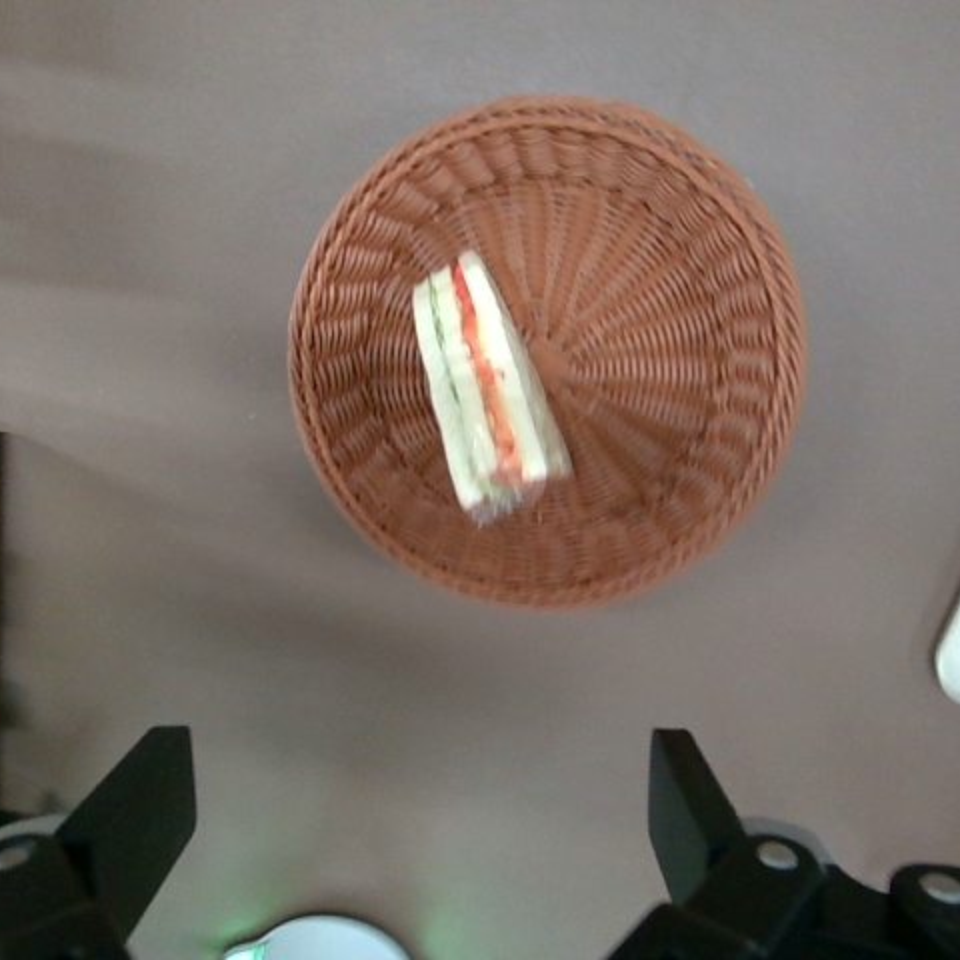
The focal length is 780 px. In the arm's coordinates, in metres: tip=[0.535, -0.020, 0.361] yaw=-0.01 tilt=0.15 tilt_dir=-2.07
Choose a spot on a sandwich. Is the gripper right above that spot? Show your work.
Sandwich: at (487, 391)
Going straight down, the gripper lands at: (490, 457)
Offset right in the picture ≈ -0.003 m
Offset up in the picture ≈ 0.029 m
Picture right, in the arm's axes = (cos(yaw), sin(yaw)) = (cos(-0.01), sin(-0.01)) = (1.000, -0.010)
Picture up, in the arm's axes = (-sin(yaw), cos(yaw)) = (0.010, 1.000)
Move = offset right × picture right + offset up × picture up = -0.003 × (1.000, -0.010) + 0.029 × (0.010, 1.000) = (-0.003, 0.029) m
Goal = tip + move = (0.535, -0.020) + (-0.003, 0.029) = (0.532, 0.009) m
Distance to move = √((-0.003)² + 0.029²) = 0.029 m
Lined up (within 0.02 m)? 0.029 ≥ 0.02, so no
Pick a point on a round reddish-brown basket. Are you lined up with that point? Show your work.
Round reddish-brown basket: at (681, 301)
Going straight down, the gripper lands at: (490, 457)
Offset right in the picture ≈ 0.107 m
Offset up in the picture ≈ 0.070 m
Picture right, in the arm's axes = (cos(yaw), sin(yaw)) = (cos(-0.01), sin(-0.01)) = (1.000, -0.010)
Picture up, in the arm's axes = (-sin(yaw), cos(yaw)) = (0.010, 1.000)
Move = offset right × picture right + offset up × picture up = 0.107 × (1.000, -0.010) + 0.070 × (0.010, 1.000) = (0.108, 0.069) m
Goal = tip + move = (0.535, -0.020) + (0.108, 0.069) = (0.643, 0.049) m
Distance to move = √(0.108² + 0.069²) = 0.128 m
Lined up (within 0.02 m)? 0.128 ≥ 0.02, so no
